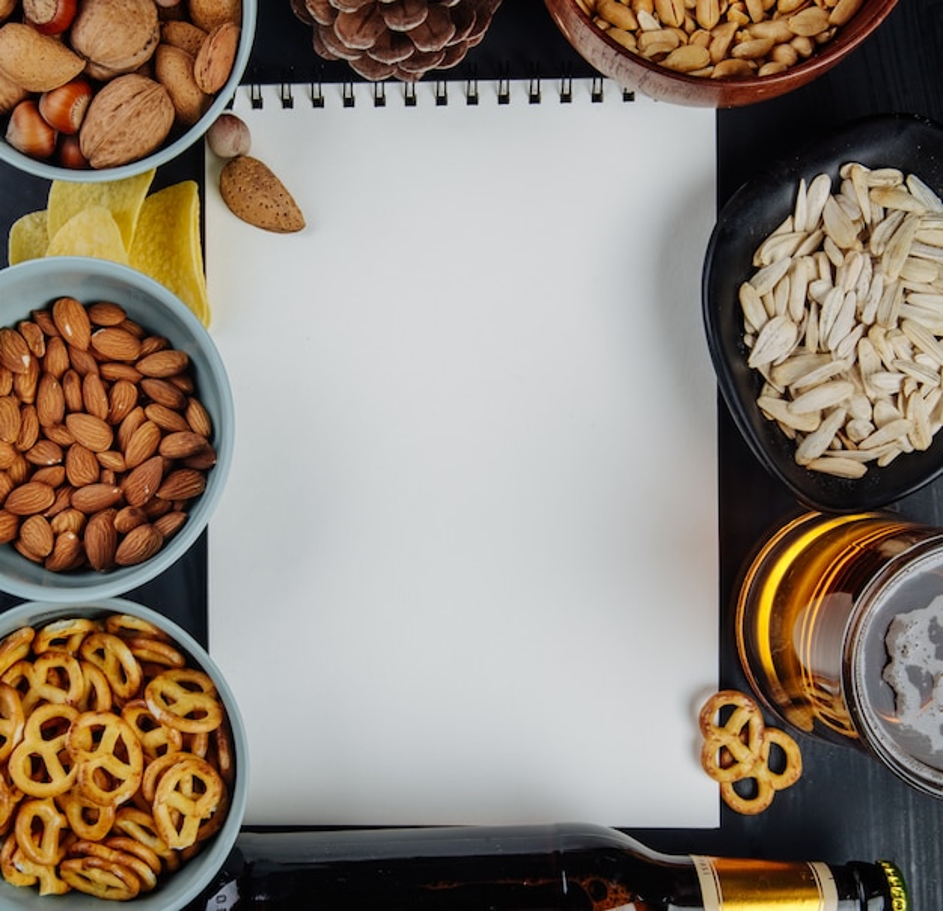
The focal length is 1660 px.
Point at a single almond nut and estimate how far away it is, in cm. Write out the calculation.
Position in the image: (180, 83)
Edge pixels: (161, 44), (196, 121)
Apparent size = √((196 − 161)² + (121 − 44)²) = 85 px
True size ≈ 3.1 cm
Distance from the camera = focal length × true size / apparent size = 1660 × 3.1 / 85 = 60.5 cm
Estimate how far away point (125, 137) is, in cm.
60.5
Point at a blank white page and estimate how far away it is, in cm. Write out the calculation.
Position in the image: (472, 461)
Edge pixels: (460, 88), (466, 822)
Apparent size = √((466 − 460)² + (822 − 88)²) = 734 px
True size ≈ 29.5 cm
Distance from the camera = focal length × true size / apparent size = 1660 × 29.5 / 734 = 66.7 cm
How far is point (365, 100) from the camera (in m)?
0.666
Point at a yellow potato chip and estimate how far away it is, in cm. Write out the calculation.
Position in the image: (173, 244)
Edge pixels: (161, 190), (204, 324)
Apparent size = √((204 − 161)² + (324 − 190)²) = 141 px
True size ≈ 5.4 cm
Distance from the camera = focal length × true size / apparent size = 1660 × 5.4 / 141 = 63.6 cm
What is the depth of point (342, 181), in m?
0.665
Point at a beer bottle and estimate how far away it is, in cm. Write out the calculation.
Position in the image: (526, 874)
Edge pixels: (225, 868), (906, 892)
Apparent size = √((906 − 225)² + (892 − 868)²) = 681 px
True size ≈ 25.8 cm
Distance from the camera = focal length × true size / apparent size = 1660 × 25.8 / 681 = 62.9 cm
